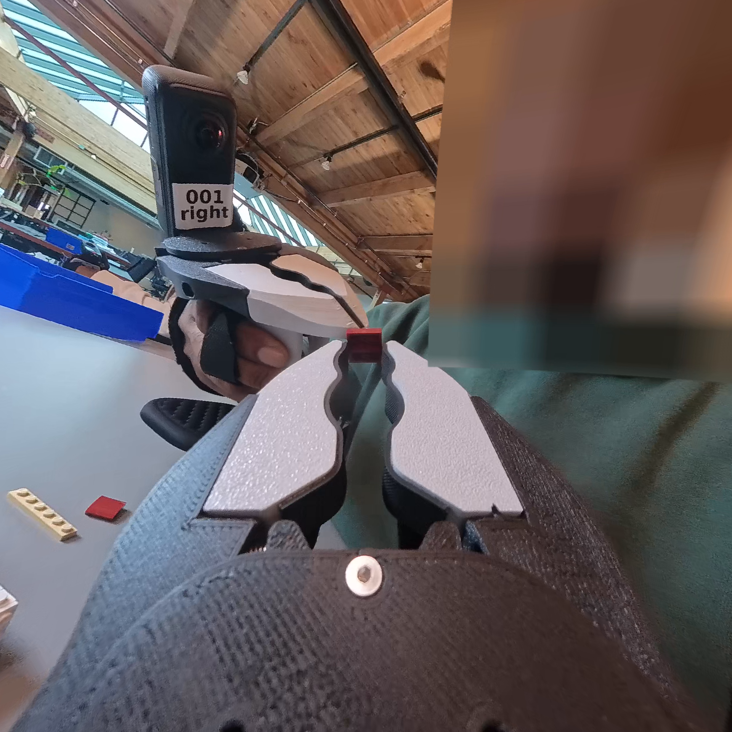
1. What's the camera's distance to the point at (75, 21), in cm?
Somewhere near 334.1 centimetres.
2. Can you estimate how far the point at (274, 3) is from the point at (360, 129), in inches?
It comes to 48.6 inches.
